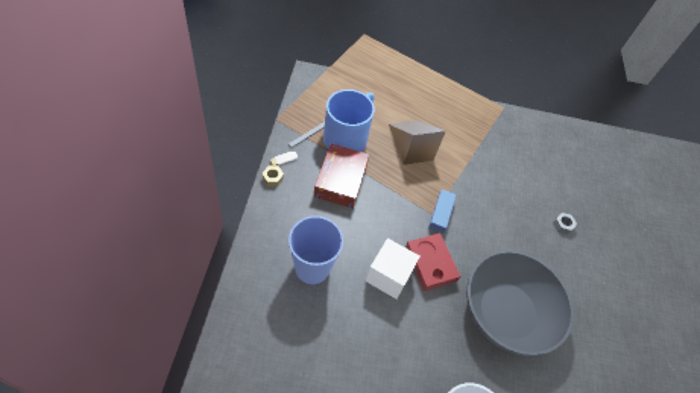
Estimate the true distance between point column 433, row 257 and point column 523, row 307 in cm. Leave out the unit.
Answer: 16.4
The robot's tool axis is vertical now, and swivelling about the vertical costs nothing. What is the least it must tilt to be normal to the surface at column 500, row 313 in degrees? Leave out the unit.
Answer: 0
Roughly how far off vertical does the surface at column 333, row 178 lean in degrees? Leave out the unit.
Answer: 90
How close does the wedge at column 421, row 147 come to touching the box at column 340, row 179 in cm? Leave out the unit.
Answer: 7.0
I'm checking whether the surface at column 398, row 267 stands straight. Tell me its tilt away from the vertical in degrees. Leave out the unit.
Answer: 90
